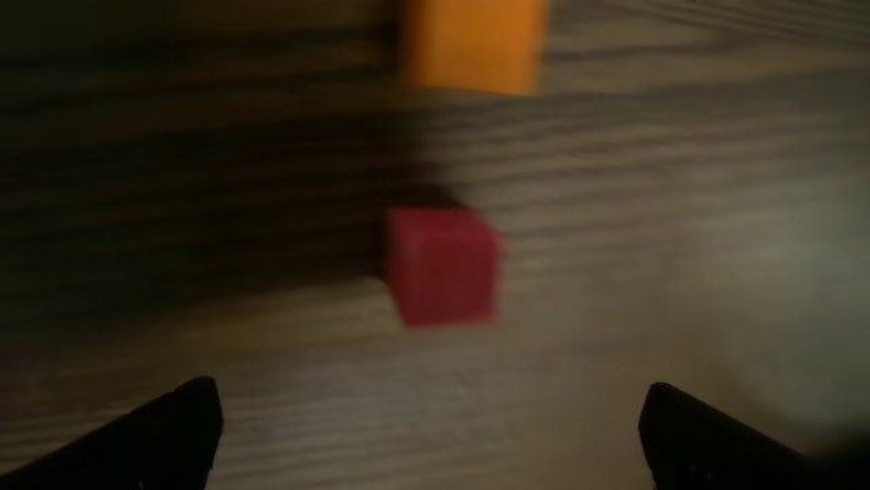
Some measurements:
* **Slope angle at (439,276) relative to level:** 3 deg
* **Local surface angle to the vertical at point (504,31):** 87 deg
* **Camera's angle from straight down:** 26 deg
